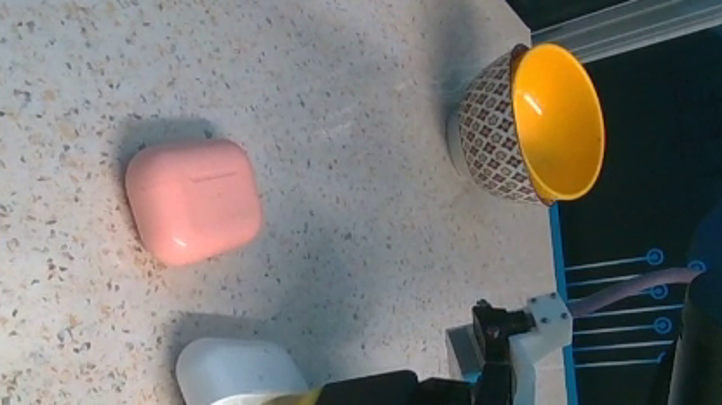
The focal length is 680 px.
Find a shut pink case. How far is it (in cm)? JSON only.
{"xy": [193, 197], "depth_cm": 24.8}
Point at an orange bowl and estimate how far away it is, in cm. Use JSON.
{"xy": [538, 122], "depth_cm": 52.6}
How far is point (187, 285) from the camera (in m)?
0.27
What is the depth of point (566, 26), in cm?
74.6
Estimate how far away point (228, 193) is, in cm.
26.3
